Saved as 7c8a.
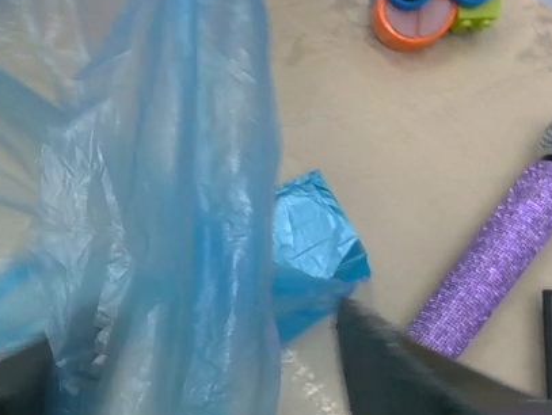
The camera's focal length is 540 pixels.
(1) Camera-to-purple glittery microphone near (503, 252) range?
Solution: 0.374 m
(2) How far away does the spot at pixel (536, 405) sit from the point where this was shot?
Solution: 0.083 m
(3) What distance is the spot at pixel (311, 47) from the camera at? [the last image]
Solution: 0.480 m
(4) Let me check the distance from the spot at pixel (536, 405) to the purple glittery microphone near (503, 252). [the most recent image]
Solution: 0.313 m
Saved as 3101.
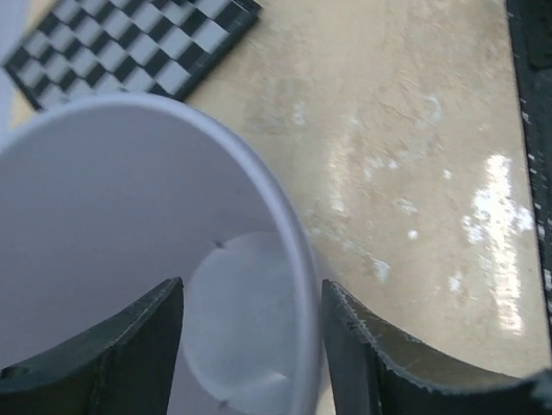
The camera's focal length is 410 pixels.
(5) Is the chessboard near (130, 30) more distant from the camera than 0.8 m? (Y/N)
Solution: N
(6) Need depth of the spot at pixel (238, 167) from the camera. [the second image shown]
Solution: 0.190 m
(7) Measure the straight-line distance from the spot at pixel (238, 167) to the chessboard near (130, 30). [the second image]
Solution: 0.481 m
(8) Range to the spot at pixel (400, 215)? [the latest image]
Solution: 0.418 m
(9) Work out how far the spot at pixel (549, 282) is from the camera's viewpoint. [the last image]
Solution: 0.360 m
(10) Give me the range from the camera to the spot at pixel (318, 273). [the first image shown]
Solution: 0.401 m
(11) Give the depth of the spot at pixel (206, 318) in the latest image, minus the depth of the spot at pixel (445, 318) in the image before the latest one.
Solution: 0.095 m
